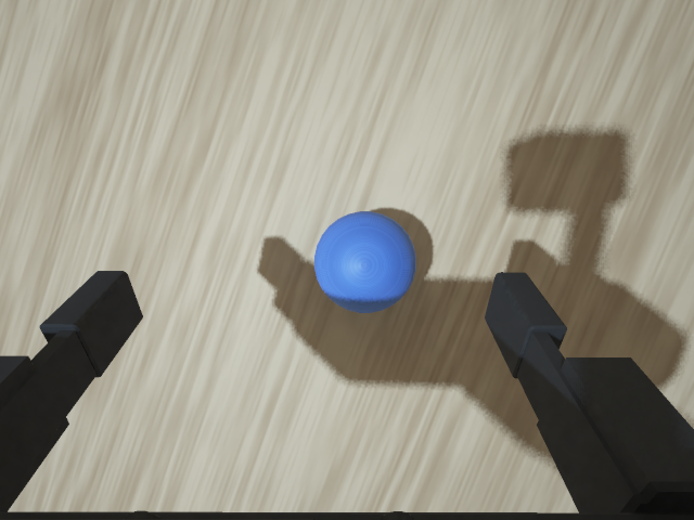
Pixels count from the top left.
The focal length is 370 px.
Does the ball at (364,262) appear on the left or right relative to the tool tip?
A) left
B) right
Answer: B
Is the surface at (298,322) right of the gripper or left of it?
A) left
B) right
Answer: A
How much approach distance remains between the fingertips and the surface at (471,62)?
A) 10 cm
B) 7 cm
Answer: A
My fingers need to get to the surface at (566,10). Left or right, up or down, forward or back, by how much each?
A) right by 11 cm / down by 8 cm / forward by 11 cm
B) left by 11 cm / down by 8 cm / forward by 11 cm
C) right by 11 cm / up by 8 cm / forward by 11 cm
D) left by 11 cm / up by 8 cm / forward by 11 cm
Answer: C
